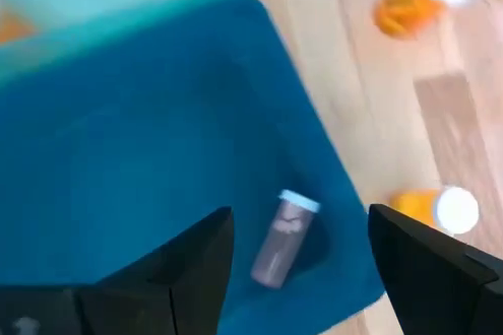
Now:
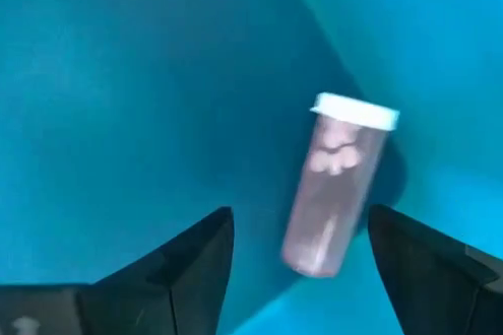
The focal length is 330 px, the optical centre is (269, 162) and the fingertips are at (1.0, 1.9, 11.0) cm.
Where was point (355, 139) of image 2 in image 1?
[299, 216]
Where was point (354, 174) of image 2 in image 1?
[296, 234]
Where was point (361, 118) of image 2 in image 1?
[302, 204]
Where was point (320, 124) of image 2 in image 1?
[282, 205]
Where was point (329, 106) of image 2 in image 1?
[287, 195]
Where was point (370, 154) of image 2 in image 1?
[304, 226]
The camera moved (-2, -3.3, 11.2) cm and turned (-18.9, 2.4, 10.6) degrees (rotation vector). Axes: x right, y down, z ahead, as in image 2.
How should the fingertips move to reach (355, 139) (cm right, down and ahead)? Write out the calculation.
In image 1: (299, 216)
Lens distortion: small
Without the rotation = (299, 216) rotated by (18.9, -2.4, -10.6) degrees = (284, 102)
Disparity in x = 284 - 355 = -71 px
Pixels from centre = 284 - 269 = 15 px
Depth = (focal length * move right - pixels from centre * move ahead) / disparity = (330 * (-2) - 15 * 11.2) / (-71) = (-660 - 168) / (-71) = -828 / (-71) = 11.7 cm
Right of the camera = (x - centre x) * depth / focal length = (355 - 269) * 11.7 / 330 = 3.0 cm
Down from the camera = (y - centre y) * depth / focal length = (139 - 162) * 11.7 / 330 = -0.8 cm
From the fingertips = (right, down, depth) - fingertips = (3.0, -0.8, 11.7) - (1.0, 1.9, 11.0) = (2.0, -2.7, 0.7) cm
Between the fingers? no
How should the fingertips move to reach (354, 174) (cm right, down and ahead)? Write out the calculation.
In image 1: (296, 234)
Lens distortion: small
Without the rotation = (296, 234) rotated by (18.9, -2.4, -10.6) degrees = (284, 120)
Disparity in x = 284 - 354 = -70 px
Pixels from centre = 284 - 269 = 15 px
Depth = (focal length * move right - pixels from centre * move ahead) / disparity = (330 * (-2) - 15 * 11.2) / (-70) = (-660 - 168) / (-70) = -828 / (-70) = 11.8 cm
Right of the camera = (x - centre x) * depth / focal length = (354 - 269) * 11.8 / 330 = 3.0 cm
Down from the camera = (y - centre y) * depth / focal length = (174 - 162) * 11.8 / 330 = 0.4 cm
From the fingertips = (right, down, depth) - fingertips = (3.0, 0.4, 11.8) - (1.0, 1.9, 11.0) = (2.0, -1.5, 0.8) cm
Between the fingers? maybe
